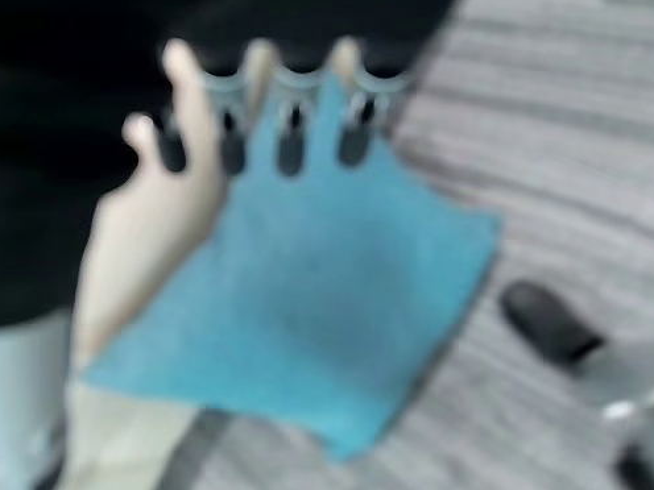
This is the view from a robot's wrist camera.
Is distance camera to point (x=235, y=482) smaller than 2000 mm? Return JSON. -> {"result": true}
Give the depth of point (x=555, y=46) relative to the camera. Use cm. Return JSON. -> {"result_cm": 67.6}
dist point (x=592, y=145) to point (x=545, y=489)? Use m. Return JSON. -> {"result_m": 0.439}
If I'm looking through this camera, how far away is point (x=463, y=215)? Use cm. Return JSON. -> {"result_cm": 54.8}
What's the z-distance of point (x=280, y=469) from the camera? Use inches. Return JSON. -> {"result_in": 26.1}
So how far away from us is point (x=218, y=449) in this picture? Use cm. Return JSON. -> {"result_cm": 71.4}
